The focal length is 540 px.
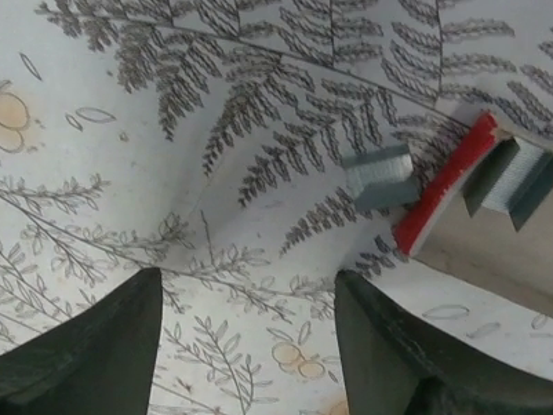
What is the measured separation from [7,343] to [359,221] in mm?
124

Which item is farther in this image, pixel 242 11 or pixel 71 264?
pixel 71 264

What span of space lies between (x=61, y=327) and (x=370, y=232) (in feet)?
0.262

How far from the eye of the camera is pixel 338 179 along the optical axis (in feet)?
0.443

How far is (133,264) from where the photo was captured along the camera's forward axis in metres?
0.153

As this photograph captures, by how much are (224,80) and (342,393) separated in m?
0.110

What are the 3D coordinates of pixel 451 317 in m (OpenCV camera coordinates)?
(0.050, 0.032, 0.157)

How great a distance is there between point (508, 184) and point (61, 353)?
10.3 cm

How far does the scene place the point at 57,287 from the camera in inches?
6.30

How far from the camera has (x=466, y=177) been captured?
123 millimetres

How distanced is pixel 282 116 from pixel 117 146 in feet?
0.137

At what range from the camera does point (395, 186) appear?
0.135 metres

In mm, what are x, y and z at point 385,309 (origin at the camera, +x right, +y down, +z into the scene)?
(22, 21, 110)

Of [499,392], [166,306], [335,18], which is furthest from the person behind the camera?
[166,306]

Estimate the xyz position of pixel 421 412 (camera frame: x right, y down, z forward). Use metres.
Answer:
(0.020, 0.029, 0.076)

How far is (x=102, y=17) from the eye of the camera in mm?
117

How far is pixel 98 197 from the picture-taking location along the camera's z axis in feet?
0.466

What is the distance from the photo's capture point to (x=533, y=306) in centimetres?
14.4

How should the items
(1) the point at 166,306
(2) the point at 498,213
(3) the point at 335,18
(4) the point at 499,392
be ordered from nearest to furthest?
(4) the point at 499,392, (3) the point at 335,18, (2) the point at 498,213, (1) the point at 166,306

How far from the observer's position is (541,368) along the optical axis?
16.5cm

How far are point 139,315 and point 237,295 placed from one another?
1.66 inches

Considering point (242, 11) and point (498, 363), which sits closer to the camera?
point (498, 363)

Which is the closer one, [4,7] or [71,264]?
[4,7]
